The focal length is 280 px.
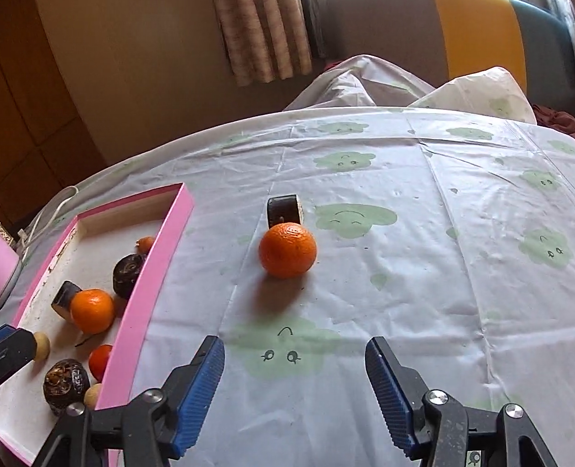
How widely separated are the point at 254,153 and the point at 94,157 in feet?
5.34

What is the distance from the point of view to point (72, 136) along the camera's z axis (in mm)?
1224

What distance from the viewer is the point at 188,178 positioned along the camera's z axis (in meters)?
0.35

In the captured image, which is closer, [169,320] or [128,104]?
[169,320]

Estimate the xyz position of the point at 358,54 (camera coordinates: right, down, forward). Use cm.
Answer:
(23.7, -62.6, 80.4)

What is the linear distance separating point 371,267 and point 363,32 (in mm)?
929

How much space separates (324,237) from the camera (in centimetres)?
22.1

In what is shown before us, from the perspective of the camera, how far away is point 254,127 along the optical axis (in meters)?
0.42

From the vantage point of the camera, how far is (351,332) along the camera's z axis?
0.508 feet

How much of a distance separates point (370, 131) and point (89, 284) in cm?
38.5

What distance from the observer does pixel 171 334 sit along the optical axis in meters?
0.18

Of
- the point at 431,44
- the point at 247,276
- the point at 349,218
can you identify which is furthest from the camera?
the point at 431,44

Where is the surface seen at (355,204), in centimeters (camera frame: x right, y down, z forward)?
(6.0, -2.6, 24.3)

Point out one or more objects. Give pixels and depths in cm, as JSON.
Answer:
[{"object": "worktop", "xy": [456, 267], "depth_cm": 17.1}, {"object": "loose orange", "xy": [288, 250], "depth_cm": 17.8}]

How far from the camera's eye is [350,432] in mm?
110

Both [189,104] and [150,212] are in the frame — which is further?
[189,104]

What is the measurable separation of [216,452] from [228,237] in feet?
0.57

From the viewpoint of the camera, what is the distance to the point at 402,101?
63.4 centimetres
